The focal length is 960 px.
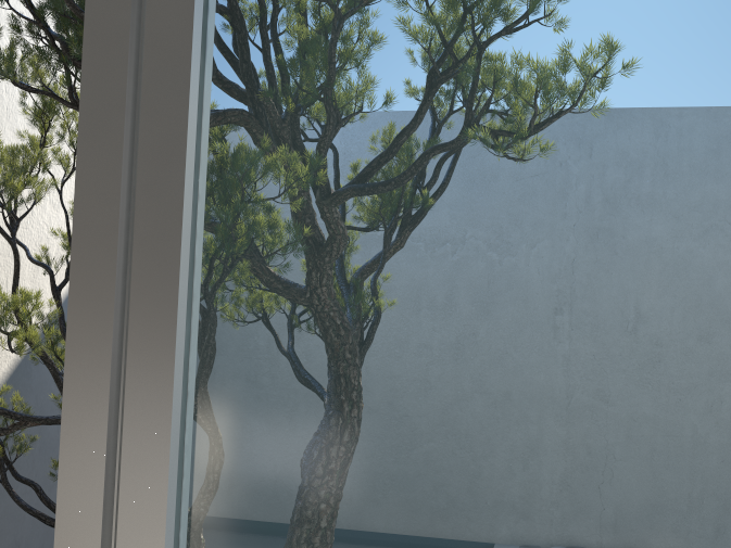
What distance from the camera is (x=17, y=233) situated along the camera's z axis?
174 inches

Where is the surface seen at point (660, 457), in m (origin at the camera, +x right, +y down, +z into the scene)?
(0.09, 0.06, 0.31)

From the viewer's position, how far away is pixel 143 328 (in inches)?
13.1

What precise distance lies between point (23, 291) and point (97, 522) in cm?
277

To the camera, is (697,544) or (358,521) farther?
(358,521)

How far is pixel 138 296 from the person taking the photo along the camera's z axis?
0.33 meters

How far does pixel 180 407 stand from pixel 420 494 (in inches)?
3.5

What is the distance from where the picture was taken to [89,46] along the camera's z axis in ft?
1.14

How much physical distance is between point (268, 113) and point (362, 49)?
4 cm

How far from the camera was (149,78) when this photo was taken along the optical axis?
0.34m

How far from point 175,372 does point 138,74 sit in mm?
108

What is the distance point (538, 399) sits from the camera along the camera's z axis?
12.4 inches

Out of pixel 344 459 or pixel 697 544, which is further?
pixel 344 459

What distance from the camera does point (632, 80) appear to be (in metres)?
0.32

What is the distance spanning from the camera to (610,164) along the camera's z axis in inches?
12.6

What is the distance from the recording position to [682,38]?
32 cm

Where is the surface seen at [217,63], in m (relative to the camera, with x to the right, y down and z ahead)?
(-0.05, -0.08, 0.35)

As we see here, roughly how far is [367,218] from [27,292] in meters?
2.81

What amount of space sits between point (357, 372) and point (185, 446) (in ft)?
0.22

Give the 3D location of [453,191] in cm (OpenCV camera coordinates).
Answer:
(3, -3, 33)
